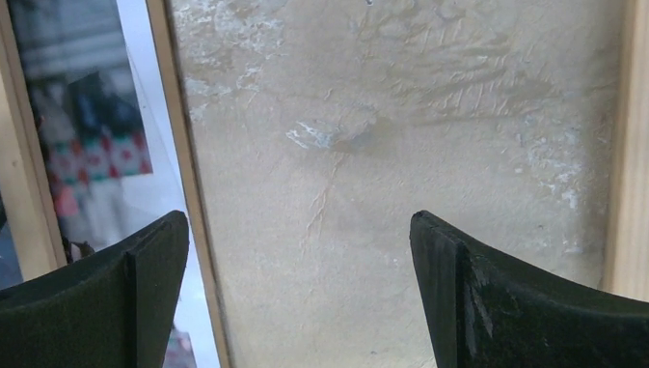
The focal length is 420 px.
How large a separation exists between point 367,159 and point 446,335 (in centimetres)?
11.8

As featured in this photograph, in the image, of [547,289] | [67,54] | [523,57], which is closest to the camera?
[547,289]

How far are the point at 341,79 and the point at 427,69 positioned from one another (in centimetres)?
4.2

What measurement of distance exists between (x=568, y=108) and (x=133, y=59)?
0.220 meters

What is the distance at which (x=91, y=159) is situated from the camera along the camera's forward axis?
23.9 centimetres

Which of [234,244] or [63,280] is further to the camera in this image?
[234,244]

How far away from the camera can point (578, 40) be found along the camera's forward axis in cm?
19.1

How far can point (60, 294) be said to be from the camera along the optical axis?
7.3 centimetres

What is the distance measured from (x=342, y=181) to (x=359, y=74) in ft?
0.182

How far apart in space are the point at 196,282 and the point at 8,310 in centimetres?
19.6

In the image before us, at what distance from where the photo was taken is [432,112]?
0.684ft

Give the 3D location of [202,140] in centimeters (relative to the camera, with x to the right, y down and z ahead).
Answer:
(-6.8, -2.4, 23.0)

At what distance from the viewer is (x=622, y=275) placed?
8.33 inches

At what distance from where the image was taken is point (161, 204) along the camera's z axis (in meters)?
0.239

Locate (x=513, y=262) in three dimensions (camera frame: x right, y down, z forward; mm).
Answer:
(44, 18, 100)

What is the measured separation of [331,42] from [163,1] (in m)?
0.091

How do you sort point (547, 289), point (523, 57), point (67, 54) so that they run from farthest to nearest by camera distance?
point (67, 54)
point (523, 57)
point (547, 289)

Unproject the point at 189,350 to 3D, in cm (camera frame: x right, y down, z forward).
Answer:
(-8.6, 10.5, 26.3)

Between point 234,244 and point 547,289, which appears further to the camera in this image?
point 234,244

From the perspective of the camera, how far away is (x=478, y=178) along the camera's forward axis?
21.4 centimetres

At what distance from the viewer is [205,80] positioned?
0.724 feet

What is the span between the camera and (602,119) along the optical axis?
198mm

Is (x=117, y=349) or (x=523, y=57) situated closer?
(x=117, y=349)
